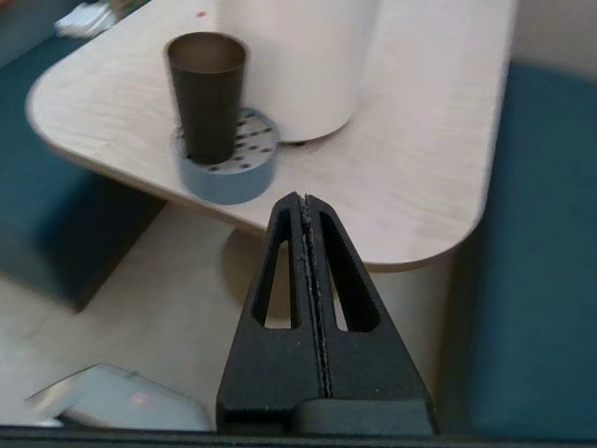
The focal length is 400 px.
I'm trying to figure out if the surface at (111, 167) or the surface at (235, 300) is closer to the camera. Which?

The surface at (111, 167).

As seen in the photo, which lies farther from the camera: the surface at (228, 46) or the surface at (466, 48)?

The surface at (466, 48).

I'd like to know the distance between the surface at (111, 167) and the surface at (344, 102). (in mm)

297 millimeters.

